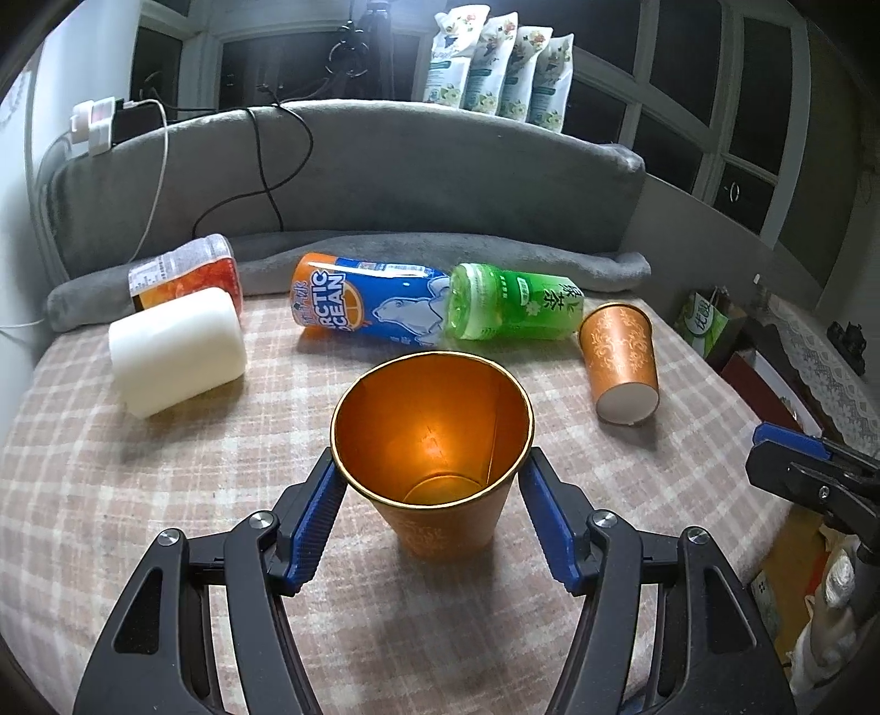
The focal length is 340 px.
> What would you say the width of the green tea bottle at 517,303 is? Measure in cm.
5.8 centimetres
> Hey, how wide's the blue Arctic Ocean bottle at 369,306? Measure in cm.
5.7 centimetres
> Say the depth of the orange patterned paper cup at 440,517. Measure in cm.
9.1 centimetres
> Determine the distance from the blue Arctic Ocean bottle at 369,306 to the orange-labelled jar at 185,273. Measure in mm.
154 millimetres
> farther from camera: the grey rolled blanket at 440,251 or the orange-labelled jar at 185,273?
The grey rolled blanket
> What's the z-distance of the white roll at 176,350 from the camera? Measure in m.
0.167 metres
